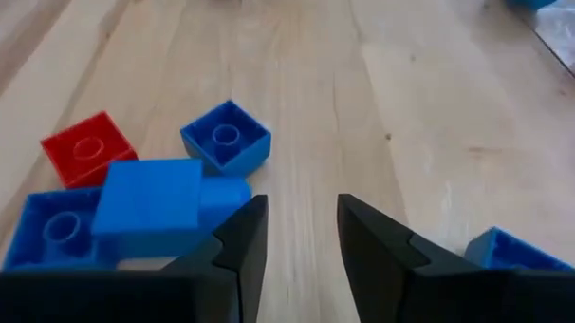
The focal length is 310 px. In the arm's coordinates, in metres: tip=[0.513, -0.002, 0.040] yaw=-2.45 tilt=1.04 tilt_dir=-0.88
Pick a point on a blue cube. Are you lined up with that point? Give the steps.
Blue cube: at (55, 243)
Spot straight below the gripper: (295, 248)
Error right in the picture ≈ -0.094 m
Error up in the picture ≈ -0.007 m
Picture right, in the arm's axes = (cos(yaw), sin(yaw)) = (cos(-2.45), sin(-2.45)) = (-0.770, -0.638)
Picture up, in the arm's axes = (-sin(yaw), cos(yaw)) = (0.638, -0.770)
Move = error right × picture right + error up × picture up = -0.094 × (-0.770, -0.638) + (-0.007) × (0.638, -0.770) = (0.068, 0.065) m
Goal = tip + move = (0.513, -0.002) + (0.068, 0.065) = (0.581, 0.063) m
Length of the move = √(0.068² + 0.065²) = 0.094 m
Lined up (within 0.02 m)? 0.094 ≥ 0.02, so no
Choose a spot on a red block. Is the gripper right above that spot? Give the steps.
Red block: at (91, 143)
Spot straight below the gripper: (295, 248)
Error right in the picture ≈ -0.096 m
Error up in the picture ≈ 0.041 m
Picture right, in the arm's axes = (cos(yaw), sin(yaw)) = (cos(-2.45), sin(-2.45)) = (-0.770, -0.638)
Picture up, in the arm's axes = (-sin(yaw), cos(yaw)) = (0.638, -0.770)
Move = error right × picture right + error up × picture up = -0.096 × (-0.770, -0.638) + 0.041 × (0.638, -0.770) = (0.100, 0.030) m
Goal = tip + move = (0.513, -0.002) + (0.100, 0.030) = (0.613, 0.028) m
Length of the move = √(0.100² + 0.030²) = 0.104 m
Lined up (within 0.02 m)? 0.104 ≥ 0.02, so no
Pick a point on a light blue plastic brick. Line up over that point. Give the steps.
Light blue plastic brick: at (145, 219)
Spot straight below the gripper: (295, 248)
Error right in the picture ≈ -0.057 m
Error up in the picture ≈ -0.002 m
Picture right, in the arm's axes = (cos(yaw), sin(yaw)) = (cos(-2.45), sin(-2.45)) = (-0.770, -0.638)
Picture up, in the arm's axes = (-sin(yaw), cos(yaw)) = (0.638, -0.770)
Move = error right × picture right + error up × picture up = -0.057 × (-0.770, -0.638) + (-0.002) × (0.638, -0.770) = (0.043, 0.038) m
Goal = tip + move = (0.513, -0.002) + (0.043, 0.038) = (0.556, 0.036) m
Length of the move = √(0.043² + 0.038²) = 0.057 m
Lined up to begin with (within 0.02 m)? 0.057 ≥ 0.02, so no
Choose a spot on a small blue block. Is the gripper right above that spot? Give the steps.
Small blue block: at (226, 138)
Spot straight below the gripper: (295, 248)
Error right in the picture ≈ -0.034 m
Error up in the picture ≈ 0.049 m
Picture right, in the arm's axes = (cos(yaw), sin(yaw)) = (cos(-2.45), sin(-2.45)) = (-0.770, -0.638)
Picture up, in the arm's axes = (-sin(yaw), cos(yaw)) = (0.638, -0.770)
Move = error right × picture right + error up × picture up = -0.034 × (-0.770, -0.638) + 0.049 × (0.638, -0.770) = (0.057, -0.016) m
Goal = tip + move = (0.513, -0.002) + (0.057, -0.016) = (0.570, -0.018) m
Length of the move = √(0.057² + (-0.016)²) = 0.059 m
Lined up (within 0.02 m)? 0.059 ≥ 0.02, so no
